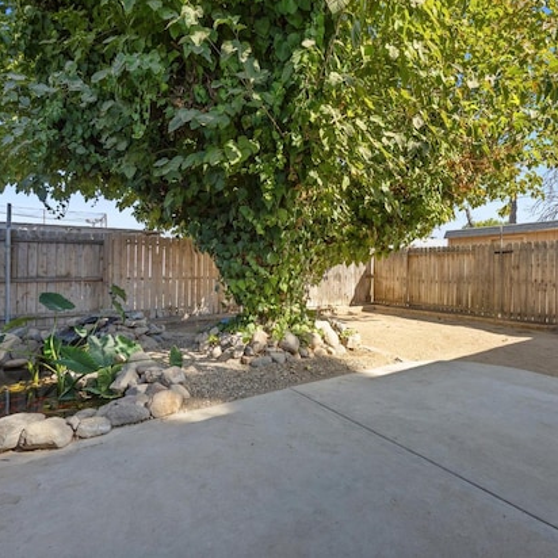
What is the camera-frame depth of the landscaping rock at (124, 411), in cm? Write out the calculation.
Opposite edges: (97, 413), (146, 400)
Physical size parallel to the image plane ~ 35.6 cm
Size in pixels = sqrt((146 - 97)**2 + (413 - 400)**2) = 51 px
Focal length ~ 380 px
Distance from the camera = focal length * physical size / size in pixels = 380 * 35.6 / 51 = 265.3 cm
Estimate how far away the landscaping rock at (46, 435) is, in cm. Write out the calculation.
Opposite edges: (19, 437), (74, 434)
Physical size parallel to the image plane ~ 33.1 cm
Size in pixels = sqrt((74 - 19)**2 + (437 - 434)**2) = 55 px
Distance from the camera = focal length * physical size / size in pixels = 380 * 33.1 / 55 = 228.7 cm
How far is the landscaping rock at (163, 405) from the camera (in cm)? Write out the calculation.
Opposite edges: (147, 403), (183, 403)
Physical size parallel to the image plane ~ 26.3 cm
Size in pixels = 183 - 147 = 36 px
Distance from the camera = focal length * physical size / size in pixels = 380 * 26.3 / 36 = 277.6 cm
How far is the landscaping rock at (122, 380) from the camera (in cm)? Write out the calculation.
Opposite edges: (109, 387), (136, 368)
Physical size parallel to the image plane ~ 27.6 cm
Size in pixels = sqrt((136 - 109)**2 + (387 - 368)**2) = 33 px
Distance from the camera = focal length * physical size / size in pixels = 380 * 27.6 / 33 = 317.8 cm
